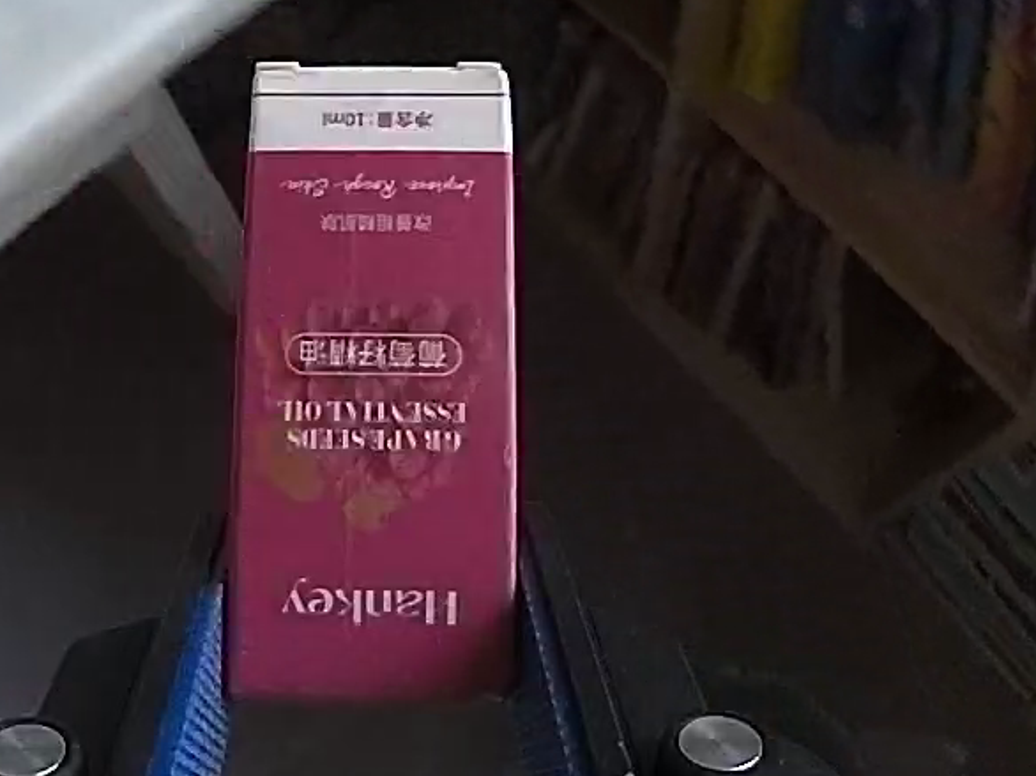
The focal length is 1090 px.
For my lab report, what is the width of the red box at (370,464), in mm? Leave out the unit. 27
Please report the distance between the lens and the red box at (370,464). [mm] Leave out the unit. 105
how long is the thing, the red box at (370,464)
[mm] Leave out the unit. 65
